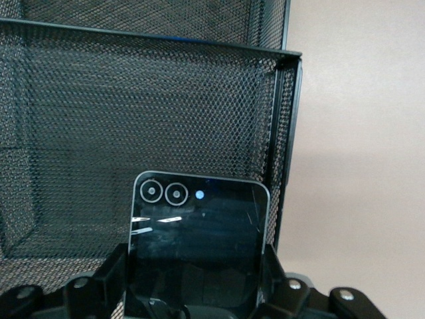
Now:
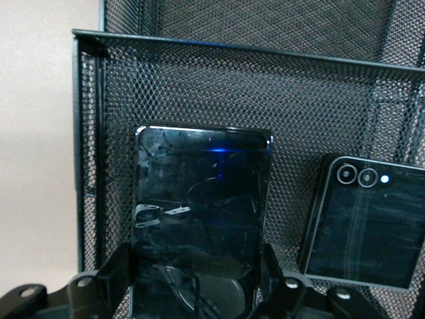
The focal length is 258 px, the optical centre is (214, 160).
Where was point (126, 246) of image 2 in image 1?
on the gripper
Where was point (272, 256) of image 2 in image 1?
on the gripper
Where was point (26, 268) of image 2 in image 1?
out of view
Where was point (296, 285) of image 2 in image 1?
on the gripper
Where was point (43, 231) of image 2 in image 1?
out of view
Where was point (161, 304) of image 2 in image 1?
out of view
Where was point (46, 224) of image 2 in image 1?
out of view
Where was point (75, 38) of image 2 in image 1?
out of view
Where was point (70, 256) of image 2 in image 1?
out of view
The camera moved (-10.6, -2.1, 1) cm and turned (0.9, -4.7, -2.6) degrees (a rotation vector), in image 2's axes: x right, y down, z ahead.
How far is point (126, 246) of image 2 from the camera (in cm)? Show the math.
Same point in image 1: it moves with the camera, so can't triangulate
Depth ≈ 14.4 cm
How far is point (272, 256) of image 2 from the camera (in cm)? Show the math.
Same point in image 1: it moves with the camera, so can't triangulate
Depth ≈ 13.5 cm
